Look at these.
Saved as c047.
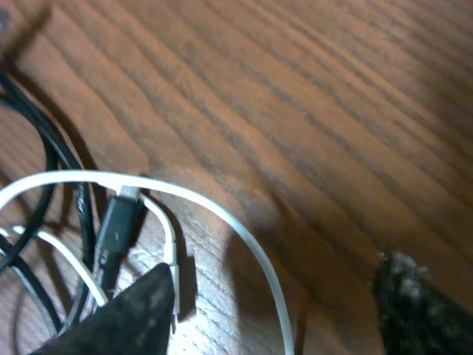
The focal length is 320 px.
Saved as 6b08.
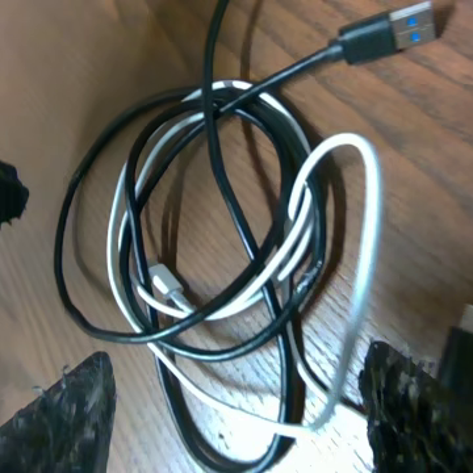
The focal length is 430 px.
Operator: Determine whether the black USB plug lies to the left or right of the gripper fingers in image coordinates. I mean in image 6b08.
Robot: right
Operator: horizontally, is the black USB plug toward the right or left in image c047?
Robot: left
